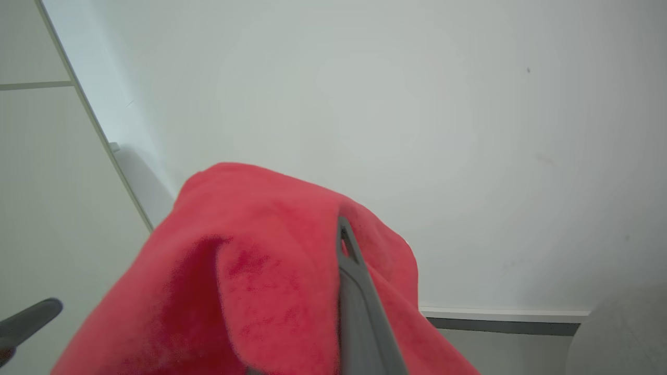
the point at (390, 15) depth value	17 in
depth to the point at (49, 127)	21 in
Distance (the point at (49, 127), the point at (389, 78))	29 in
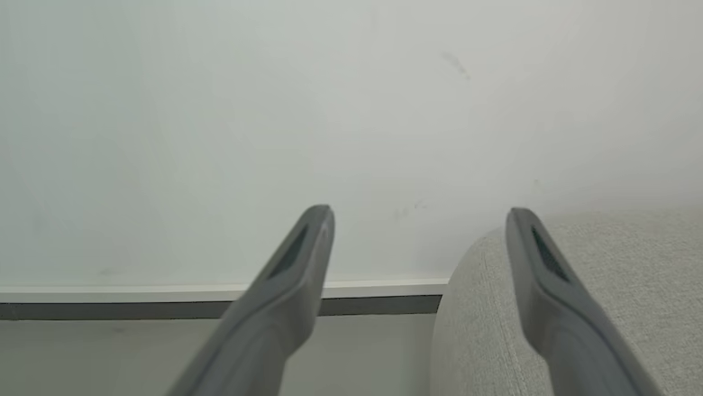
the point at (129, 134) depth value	26 in
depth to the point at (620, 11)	19 in
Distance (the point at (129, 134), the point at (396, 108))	14 in
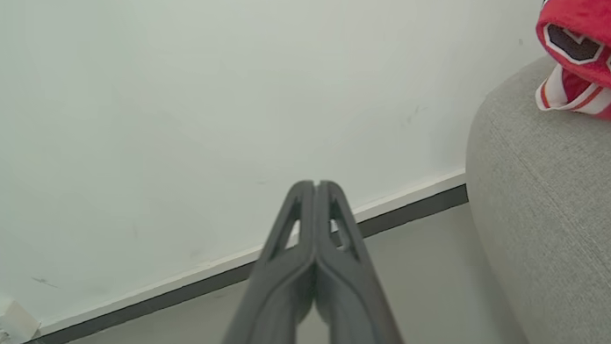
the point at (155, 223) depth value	33 in
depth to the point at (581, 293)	10 in
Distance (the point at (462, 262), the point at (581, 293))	18 in
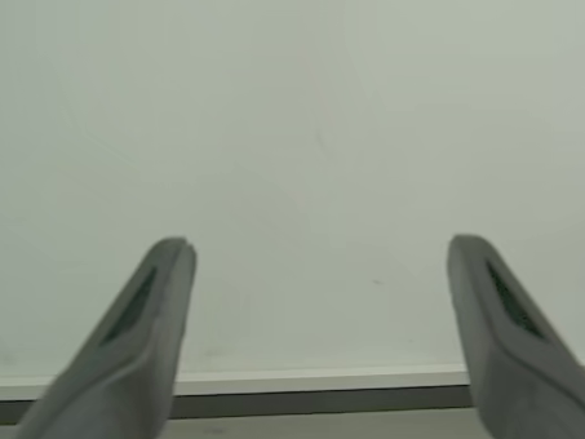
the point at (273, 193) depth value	27 in
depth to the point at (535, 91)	26 in
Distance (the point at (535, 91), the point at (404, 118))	6 in
